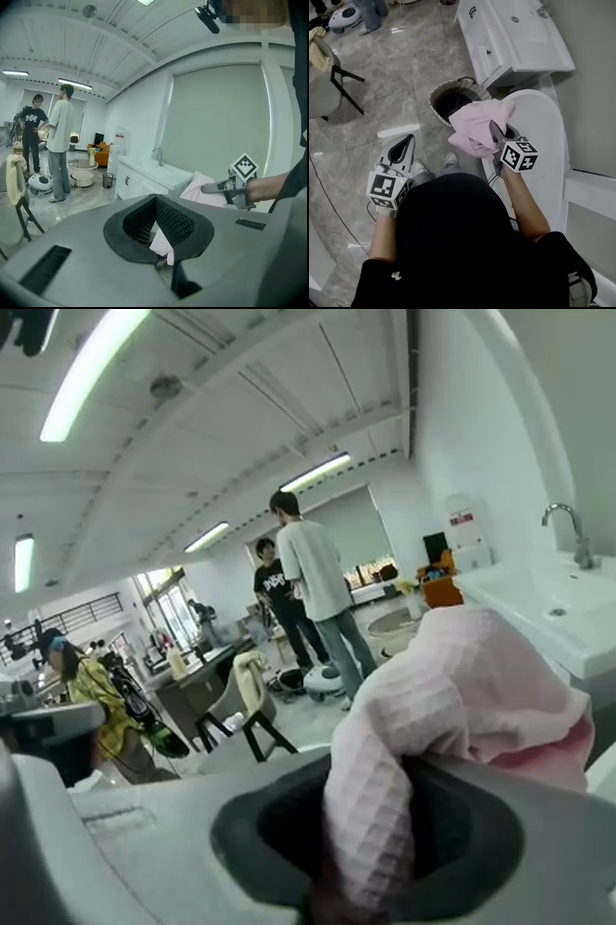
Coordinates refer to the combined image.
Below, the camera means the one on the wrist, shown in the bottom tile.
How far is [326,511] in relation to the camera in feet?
17.53

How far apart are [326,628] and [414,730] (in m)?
1.63

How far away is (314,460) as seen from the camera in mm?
3670

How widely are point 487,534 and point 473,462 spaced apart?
0.63 m

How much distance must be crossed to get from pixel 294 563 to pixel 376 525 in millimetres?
4148

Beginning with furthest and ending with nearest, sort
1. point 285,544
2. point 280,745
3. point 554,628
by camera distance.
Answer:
point 285,544
point 280,745
point 554,628

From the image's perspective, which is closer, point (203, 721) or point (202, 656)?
point (203, 721)

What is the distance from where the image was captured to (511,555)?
1.25 meters

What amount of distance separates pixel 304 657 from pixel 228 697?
65.36 inches

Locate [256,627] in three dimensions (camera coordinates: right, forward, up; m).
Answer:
(-1.371, 6.298, -0.257)

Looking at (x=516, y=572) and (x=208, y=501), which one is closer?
(x=516, y=572)

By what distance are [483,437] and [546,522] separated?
95.0cm

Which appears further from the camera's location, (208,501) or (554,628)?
(208,501)

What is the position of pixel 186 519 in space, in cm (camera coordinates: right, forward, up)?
(-228.7, 415.8, 178.8)

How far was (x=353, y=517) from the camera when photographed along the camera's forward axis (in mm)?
5147

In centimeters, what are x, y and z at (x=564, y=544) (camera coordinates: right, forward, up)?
(117.0, 66.0, 38.4)

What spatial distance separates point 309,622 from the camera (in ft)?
9.27

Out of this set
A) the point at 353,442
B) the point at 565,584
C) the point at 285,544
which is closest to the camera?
the point at 565,584

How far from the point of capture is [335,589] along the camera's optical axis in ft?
5.53

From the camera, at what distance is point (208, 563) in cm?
614.4

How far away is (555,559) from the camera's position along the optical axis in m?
0.67

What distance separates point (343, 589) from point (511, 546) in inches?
50.60

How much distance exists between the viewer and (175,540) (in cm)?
452.1
